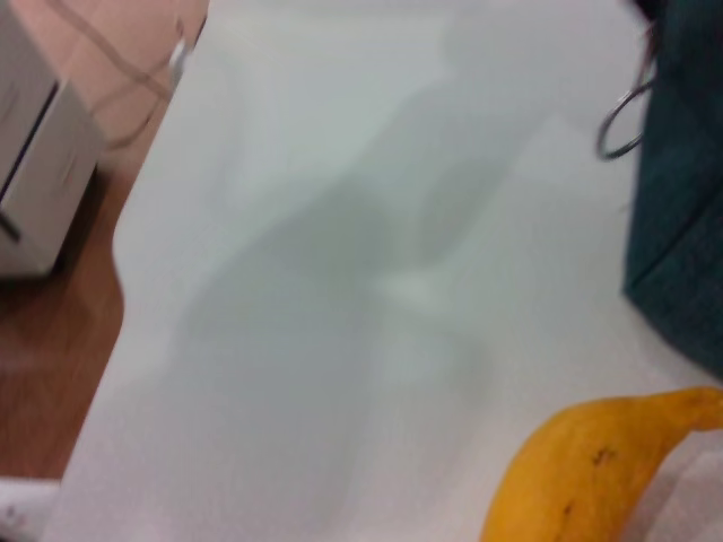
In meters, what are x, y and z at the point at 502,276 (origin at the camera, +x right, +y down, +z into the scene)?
(0.057, 0.001, 0.294)

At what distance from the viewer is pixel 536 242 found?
0.989 ft

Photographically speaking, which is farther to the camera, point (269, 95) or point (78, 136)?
point (78, 136)

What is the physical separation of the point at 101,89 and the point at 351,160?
1744mm

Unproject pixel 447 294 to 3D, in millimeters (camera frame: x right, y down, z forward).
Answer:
(34, 9, 292)

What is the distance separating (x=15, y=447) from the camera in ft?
4.225

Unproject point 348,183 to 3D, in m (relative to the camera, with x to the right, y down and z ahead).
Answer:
(-0.010, -0.044, 0.335)

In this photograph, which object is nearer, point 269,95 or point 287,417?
point 287,417

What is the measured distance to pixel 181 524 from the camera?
0.820 ft

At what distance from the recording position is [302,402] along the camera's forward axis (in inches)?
10.69

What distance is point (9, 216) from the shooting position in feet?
4.496

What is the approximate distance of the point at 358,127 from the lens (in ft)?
1.167

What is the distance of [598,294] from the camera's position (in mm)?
283

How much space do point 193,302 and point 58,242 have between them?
4.490 feet

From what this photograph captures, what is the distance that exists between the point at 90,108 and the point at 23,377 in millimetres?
787

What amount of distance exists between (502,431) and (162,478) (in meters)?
0.129

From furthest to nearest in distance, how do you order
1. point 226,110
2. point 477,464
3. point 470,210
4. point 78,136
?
point 78,136 > point 226,110 > point 470,210 > point 477,464

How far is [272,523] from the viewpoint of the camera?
24.6 centimetres

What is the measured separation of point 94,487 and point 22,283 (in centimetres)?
141.7

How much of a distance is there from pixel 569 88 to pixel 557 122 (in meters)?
0.025

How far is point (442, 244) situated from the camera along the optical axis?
0.307 meters

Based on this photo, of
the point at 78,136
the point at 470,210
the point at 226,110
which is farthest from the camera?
the point at 78,136

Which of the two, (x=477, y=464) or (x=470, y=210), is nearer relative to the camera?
(x=477, y=464)
